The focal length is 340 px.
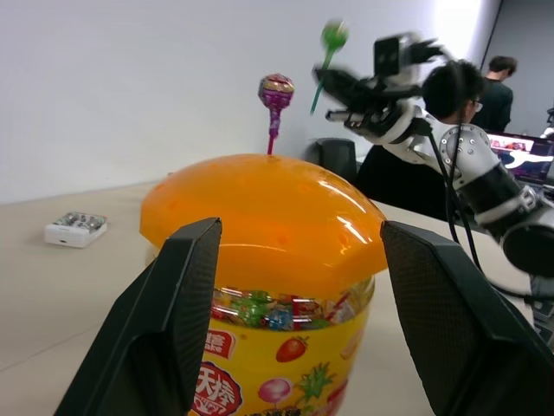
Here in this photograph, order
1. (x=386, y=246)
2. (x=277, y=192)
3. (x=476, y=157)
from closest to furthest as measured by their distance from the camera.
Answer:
(x=386, y=246)
(x=277, y=192)
(x=476, y=157)

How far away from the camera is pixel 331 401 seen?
16.8cm

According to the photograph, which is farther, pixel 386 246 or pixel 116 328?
pixel 386 246

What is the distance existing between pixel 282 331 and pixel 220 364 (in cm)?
3.1

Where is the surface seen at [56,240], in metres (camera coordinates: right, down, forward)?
(-0.305, 0.043, 0.471)

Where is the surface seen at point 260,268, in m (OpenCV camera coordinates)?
(-0.006, 0.022, 0.129)

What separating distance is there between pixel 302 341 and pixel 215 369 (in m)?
0.039

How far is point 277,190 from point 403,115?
0.916ft

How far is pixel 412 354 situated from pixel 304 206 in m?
0.079

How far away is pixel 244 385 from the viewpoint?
0.145 m

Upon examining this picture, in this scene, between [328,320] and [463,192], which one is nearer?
[328,320]

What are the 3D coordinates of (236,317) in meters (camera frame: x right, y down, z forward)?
(-0.016, 0.043, 0.137)

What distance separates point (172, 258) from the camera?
0.073m

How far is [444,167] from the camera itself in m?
0.375

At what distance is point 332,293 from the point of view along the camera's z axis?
13.6 centimetres

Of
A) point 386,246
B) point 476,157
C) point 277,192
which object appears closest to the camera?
point 386,246

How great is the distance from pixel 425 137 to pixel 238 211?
1.076 ft

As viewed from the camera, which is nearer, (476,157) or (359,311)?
(359,311)

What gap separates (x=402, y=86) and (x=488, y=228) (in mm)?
184

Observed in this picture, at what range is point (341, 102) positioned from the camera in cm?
39.0

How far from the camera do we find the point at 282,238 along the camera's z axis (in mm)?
133

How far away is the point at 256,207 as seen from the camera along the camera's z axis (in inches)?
5.62

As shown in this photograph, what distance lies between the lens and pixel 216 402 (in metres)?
0.150
